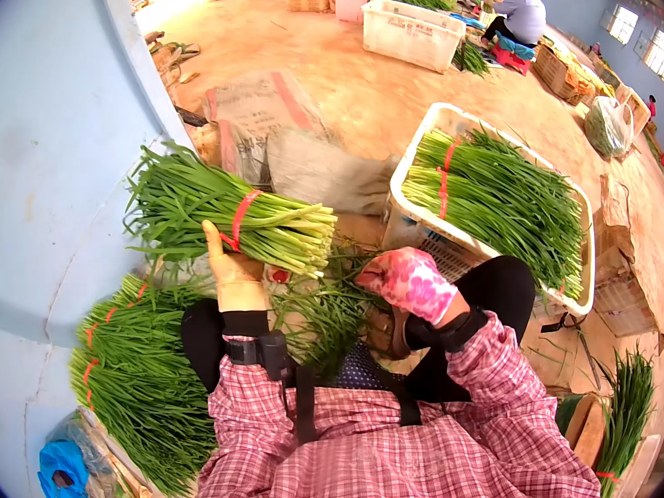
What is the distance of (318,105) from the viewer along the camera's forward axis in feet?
3.691

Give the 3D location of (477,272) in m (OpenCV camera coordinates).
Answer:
(0.266, 0.045, 0.438)

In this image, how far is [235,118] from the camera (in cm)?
111.9

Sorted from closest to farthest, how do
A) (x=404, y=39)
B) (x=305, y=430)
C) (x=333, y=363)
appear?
(x=305, y=430) → (x=333, y=363) → (x=404, y=39)

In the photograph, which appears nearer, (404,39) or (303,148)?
(303,148)

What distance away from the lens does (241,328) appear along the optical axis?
360 mm

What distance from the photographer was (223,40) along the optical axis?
1518mm

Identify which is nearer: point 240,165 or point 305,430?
point 305,430

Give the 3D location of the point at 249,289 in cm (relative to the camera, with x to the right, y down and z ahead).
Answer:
(-11.5, 5.7, 36.1)

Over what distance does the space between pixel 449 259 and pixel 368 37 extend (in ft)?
5.418

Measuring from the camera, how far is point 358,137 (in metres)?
1.127

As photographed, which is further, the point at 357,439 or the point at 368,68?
the point at 368,68

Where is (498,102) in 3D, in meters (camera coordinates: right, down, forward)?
(1.134, -0.984, 1.356)

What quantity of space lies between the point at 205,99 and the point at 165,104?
21.42 inches

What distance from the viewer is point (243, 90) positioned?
1143 millimetres

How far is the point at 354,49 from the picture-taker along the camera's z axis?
1.462 metres

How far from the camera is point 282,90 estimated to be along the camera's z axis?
120.6cm

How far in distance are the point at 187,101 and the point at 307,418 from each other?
163.3cm

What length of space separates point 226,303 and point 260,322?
0.060m

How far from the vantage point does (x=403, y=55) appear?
4.718ft

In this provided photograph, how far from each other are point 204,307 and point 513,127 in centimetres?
178.7

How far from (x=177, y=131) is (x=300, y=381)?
797 mm

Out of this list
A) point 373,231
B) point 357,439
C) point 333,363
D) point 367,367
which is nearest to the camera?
point 357,439
